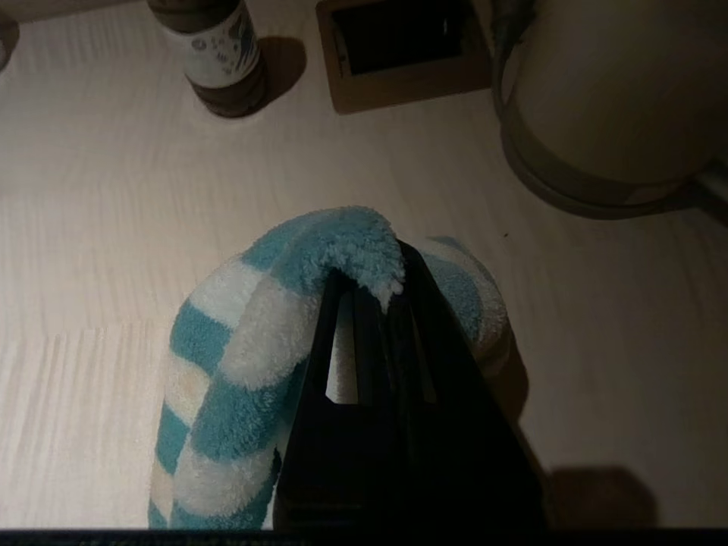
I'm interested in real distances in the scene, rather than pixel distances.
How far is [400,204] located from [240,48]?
0.165m

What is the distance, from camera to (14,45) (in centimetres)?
45.8

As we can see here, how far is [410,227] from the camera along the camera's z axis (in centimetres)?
36.5

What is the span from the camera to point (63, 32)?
1.511 feet

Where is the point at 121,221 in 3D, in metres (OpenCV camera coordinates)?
(-0.195, -0.041, 0.381)

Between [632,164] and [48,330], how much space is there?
41.4 centimetres

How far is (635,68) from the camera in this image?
0.822ft

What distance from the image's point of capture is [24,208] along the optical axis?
39.0cm

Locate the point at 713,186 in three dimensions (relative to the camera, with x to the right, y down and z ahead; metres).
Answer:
(0.222, -0.055, 0.320)

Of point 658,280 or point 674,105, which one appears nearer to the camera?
point 674,105

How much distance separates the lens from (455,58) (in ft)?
1.364

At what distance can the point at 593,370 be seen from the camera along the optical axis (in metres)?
0.323

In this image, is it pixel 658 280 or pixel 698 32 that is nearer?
pixel 698 32

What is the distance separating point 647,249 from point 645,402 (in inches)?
4.16

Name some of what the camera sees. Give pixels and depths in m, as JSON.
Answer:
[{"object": "kettle", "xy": [626, 99], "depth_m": 0.266}]

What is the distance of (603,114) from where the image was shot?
0.280 metres
